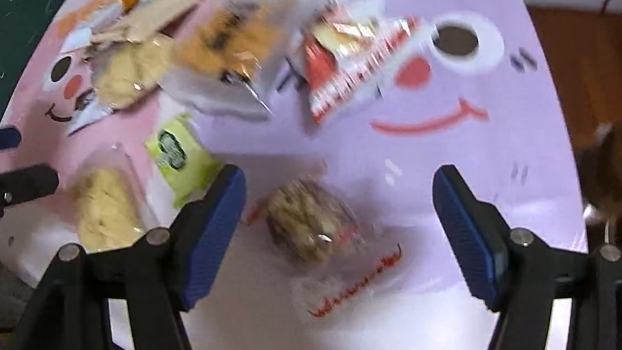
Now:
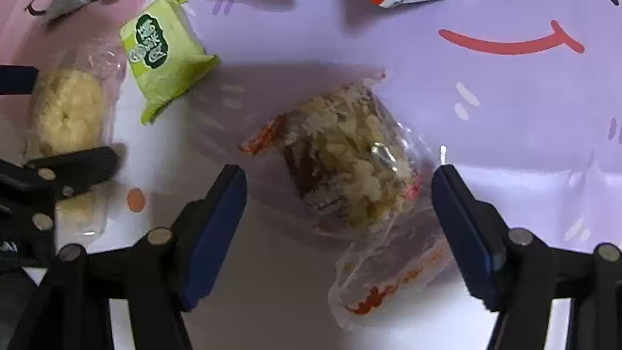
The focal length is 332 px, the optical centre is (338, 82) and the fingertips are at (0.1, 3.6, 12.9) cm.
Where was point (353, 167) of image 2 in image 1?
[295, 229]
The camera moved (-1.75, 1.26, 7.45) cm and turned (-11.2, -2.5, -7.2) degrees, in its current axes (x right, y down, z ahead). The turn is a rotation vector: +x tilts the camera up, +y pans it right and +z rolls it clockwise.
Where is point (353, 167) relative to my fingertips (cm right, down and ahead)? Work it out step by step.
Same point in image 1: (295, 229)
Lens distortion: too large to triangulate
Depth by eye ≈ 10.1 cm
Right of the camera = (x - centre x) * depth / focal length = (353 - 338) * 10.1 / 332 = 0.5 cm
Down from the camera = (y - centre y) * depth / focal length = (167 - 82) * 10.1 / 332 = 2.6 cm
Offset = (right, down, depth) - fingertips = (0.5, 2.6, 10.1) - (0.1, 3.6, 12.9) = (0.4, -1.0, -2.8) cm
Is that point where the fingertips would close? maybe
